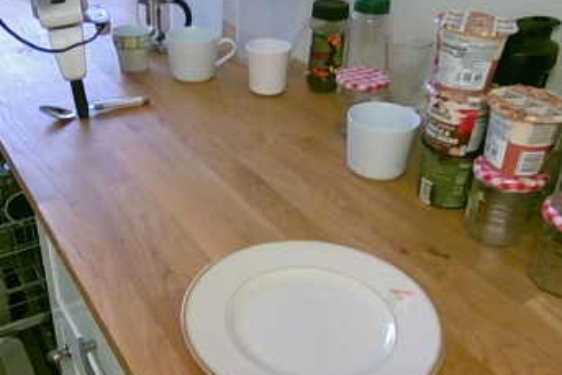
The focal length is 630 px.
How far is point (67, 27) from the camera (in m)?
0.92
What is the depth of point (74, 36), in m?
0.92
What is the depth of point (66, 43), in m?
0.92
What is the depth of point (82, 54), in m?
0.93
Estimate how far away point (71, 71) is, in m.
0.94
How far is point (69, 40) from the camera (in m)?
0.92
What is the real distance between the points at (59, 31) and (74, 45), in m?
0.03
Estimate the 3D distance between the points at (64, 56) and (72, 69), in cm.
2.2
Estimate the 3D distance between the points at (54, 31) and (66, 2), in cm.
4.8
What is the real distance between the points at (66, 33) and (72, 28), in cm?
1.2
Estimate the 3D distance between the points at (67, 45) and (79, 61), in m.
0.03
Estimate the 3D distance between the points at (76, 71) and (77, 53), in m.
0.03
